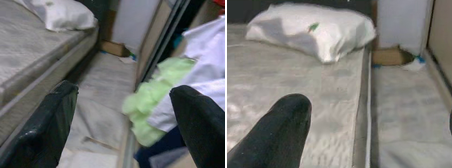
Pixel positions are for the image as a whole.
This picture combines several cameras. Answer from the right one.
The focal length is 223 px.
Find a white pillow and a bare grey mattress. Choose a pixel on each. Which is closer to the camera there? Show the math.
White pillow: pixel (314, 32), depth ≈ 93.9 cm
Bare grey mattress: pixel (257, 107), depth ≈ 68.0 cm
Depths: 68.0 < 93.9
Closer: bare grey mattress
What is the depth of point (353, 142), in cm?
57.0
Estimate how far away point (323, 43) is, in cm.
91.9
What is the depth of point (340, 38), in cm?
94.1
